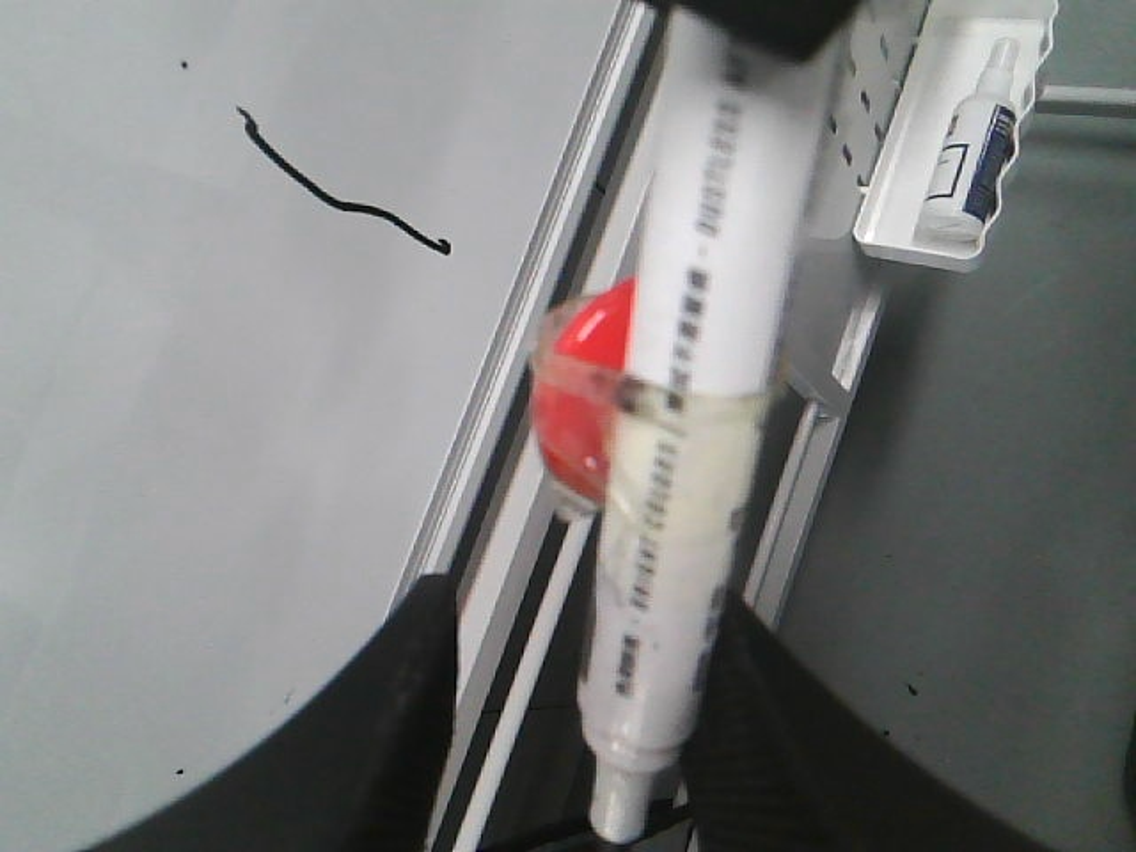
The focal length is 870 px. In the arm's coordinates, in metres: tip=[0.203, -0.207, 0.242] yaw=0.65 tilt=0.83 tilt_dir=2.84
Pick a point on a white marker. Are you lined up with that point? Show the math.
White marker: pixel (742, 116)
Going straight down, the gripper lands at: (1046, 665)
Offset right in the picture ≈ 0.043 m (measured parallel to the ground, though from here the point appears left of the landing spot)
Offset up in the picture ≈ 0.037 m
Picture right, in the arm's axes = (cos(yaw), sin(yaw)) = (cos(0.65), sin(0.65)) = (0.796, 0.605)
Picture up, in the arm's axes = (-sin(yaw), cos(yaw)) = (-0.605, 0.796)
Move = offset right * picture right + offset up * picture up = 0.043 * (0.796, 0.605) + 0.037 * (-0.605, 0.796) = (0.012, 0.055) m
New position = tip + move = (0.203, -0.207) + (0.012, 0.055) = (0.215, -0.152) m
Distance to move = sqrt(0.012^2 + 0.055^2) = 0.056 m
Lined up (within 0.02 m)? 0.056 >= 0.02, so no
